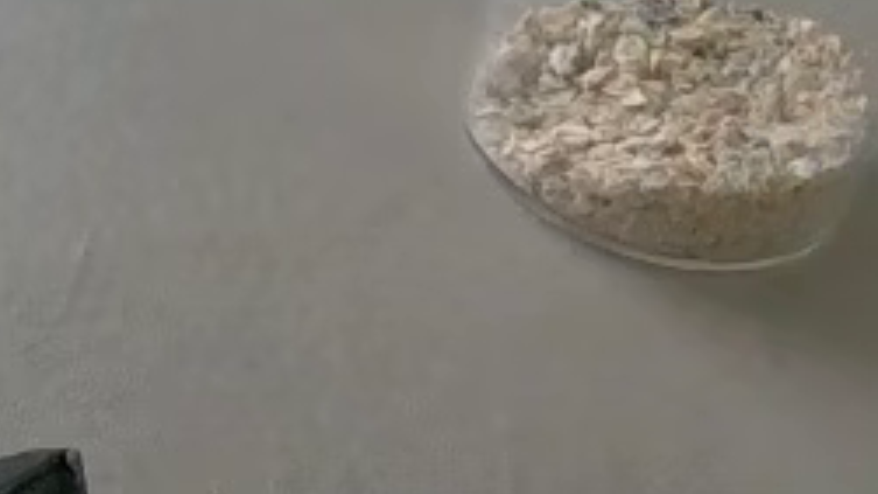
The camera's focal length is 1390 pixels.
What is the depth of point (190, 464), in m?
0.159
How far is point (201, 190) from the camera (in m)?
0.191
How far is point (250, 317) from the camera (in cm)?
17.7
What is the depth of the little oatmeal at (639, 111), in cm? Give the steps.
True span ≈ 5.9 cm
Endpoints: (485, 70), (850, 169)
Span in pixels = sqrt((850 - 485)^2 + (169 - 70)^2) = 378 px
Distance = focal length * true span / span in pixels = 1390 * 5.9 / 378 = 21.7 cm
